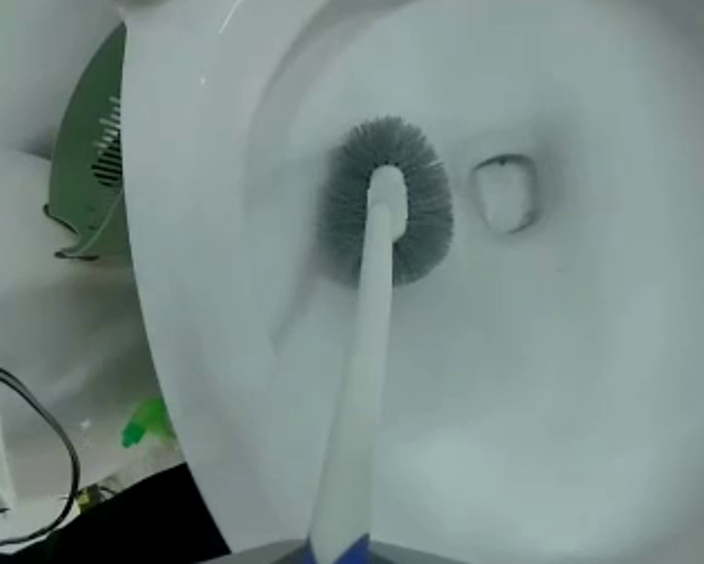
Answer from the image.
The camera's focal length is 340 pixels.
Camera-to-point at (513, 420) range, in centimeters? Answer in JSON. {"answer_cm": 21.3}
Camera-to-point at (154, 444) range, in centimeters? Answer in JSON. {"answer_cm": 46.0}
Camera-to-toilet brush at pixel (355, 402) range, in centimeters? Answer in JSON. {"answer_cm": 10.4}
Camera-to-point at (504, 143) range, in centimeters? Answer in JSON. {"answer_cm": 31.3}
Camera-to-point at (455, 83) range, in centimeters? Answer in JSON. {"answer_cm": 26.7}
